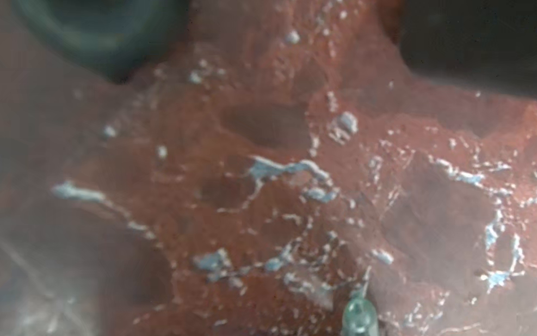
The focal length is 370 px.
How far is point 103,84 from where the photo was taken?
7.3 cm

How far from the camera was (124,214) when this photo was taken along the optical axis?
0.260 feet

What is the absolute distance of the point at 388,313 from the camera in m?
0.095

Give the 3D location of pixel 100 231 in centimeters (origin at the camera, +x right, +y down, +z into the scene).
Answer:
(-3.0, 1.1, 7.9)

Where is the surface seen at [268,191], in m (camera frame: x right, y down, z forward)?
(0.001, 0.005, 0.082)

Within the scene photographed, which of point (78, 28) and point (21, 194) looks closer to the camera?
point (78, 28)

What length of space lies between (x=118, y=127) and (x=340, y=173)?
0.145 feet

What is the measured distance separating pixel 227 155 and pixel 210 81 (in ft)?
0.046

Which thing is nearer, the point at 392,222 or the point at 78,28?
the point at 78,28

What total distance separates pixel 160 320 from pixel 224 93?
0.047 meters

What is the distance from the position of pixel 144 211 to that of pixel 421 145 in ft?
0.203

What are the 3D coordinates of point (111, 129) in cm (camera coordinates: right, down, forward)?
(-2.7, -0.7, 7.5)

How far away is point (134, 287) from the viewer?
8.3 cm

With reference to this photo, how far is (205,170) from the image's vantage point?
79 mm

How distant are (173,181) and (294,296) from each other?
3.7 centimetres

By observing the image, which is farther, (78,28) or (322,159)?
(322,159)

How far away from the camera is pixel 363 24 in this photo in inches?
2.97

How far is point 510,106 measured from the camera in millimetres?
85

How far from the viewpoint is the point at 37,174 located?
76 mm

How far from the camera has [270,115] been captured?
0.255 ft
